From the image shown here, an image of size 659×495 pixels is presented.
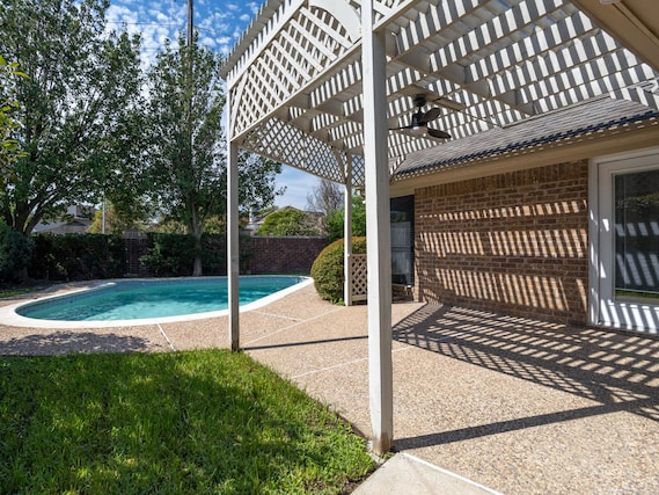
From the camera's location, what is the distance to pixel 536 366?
411cm

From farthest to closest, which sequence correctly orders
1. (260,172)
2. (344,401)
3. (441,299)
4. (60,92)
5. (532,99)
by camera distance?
1. (260,172)
2. (60,92)
3. (441,299)
4. (532,99)
5. (344,401)

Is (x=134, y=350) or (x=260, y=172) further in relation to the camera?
(x=260, y=172)

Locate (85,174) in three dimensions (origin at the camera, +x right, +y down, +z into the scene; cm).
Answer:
(-900, -268, 1264)

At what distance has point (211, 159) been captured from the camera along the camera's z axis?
614 inches

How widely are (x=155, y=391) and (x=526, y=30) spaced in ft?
16.4

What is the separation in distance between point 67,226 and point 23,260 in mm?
28207

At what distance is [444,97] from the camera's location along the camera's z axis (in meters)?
4.63

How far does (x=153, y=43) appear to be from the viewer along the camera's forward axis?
48.6 feet

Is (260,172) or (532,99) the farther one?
(260,172)

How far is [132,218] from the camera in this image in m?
17.3

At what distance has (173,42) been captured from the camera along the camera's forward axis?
14985mm

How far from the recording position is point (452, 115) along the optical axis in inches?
224

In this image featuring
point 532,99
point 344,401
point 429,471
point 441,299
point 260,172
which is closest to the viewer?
point 429,471

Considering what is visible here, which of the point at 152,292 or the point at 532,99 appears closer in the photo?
the point at 532,99

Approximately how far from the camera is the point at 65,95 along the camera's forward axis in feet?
40.3

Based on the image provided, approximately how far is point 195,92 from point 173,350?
13976 mm

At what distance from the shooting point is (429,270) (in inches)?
317

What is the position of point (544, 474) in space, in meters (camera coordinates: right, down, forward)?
(1.32, 1.40, 2.24)

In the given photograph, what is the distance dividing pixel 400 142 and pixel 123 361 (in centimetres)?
590

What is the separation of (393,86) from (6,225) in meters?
12.9

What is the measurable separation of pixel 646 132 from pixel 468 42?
10.7 ft

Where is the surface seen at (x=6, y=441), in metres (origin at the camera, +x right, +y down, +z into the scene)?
(-2.33, 1.40, 2.46)
